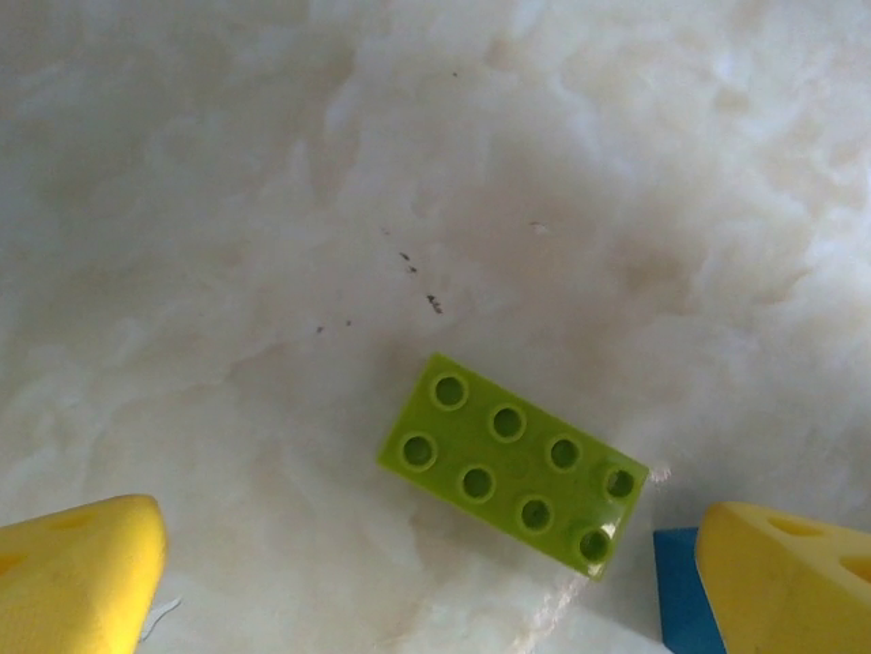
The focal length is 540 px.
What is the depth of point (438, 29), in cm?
16.9
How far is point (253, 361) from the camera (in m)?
0.149
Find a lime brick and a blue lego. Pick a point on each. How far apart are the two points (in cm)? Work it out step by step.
Lime brick: at (470, 442), depth ≈ 13.3 cm
Blue lego: at (690, 632), depth ≈ 13.7 cm
Gap in the image plane ≈ 7.7 cm
Depth gap = 13.7 - 13.3 = 0.4 cm
Straight-line distance = √(gap in the image plane² + depth gap²) = √(7.7² + 0.4²) = 7.7 cm
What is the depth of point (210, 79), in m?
0.158
